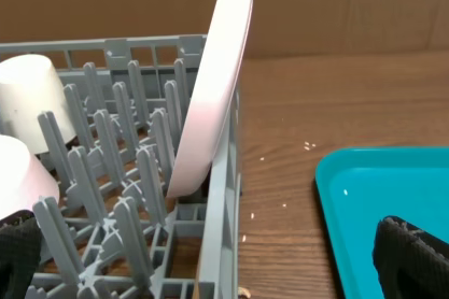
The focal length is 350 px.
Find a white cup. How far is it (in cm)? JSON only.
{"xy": [27, 83], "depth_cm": 33.6}
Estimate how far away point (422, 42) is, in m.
0.587
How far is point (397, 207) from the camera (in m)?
0.302
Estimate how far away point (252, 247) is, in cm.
28.1
